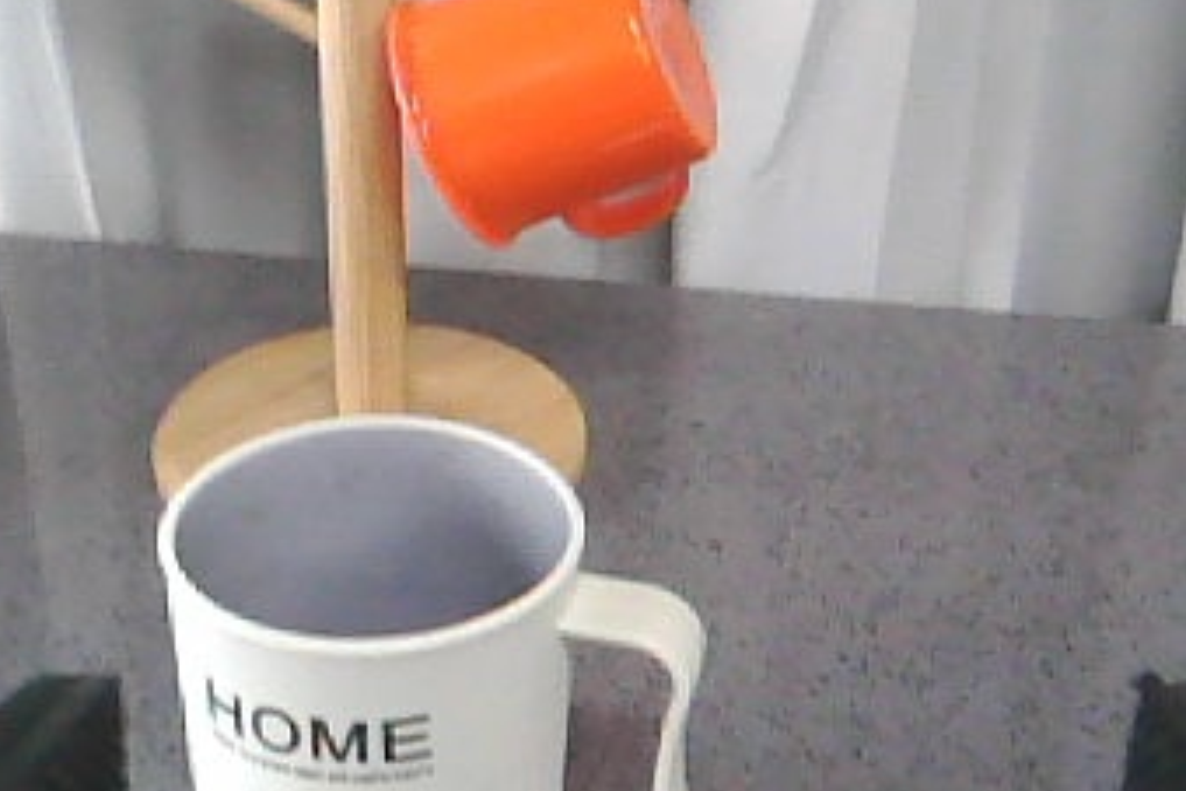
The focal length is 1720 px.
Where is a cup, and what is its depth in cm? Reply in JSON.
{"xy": [379, 593], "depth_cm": 39.8}
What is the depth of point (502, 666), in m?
0.323
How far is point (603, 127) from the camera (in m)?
0.457
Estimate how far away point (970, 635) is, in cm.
47.1
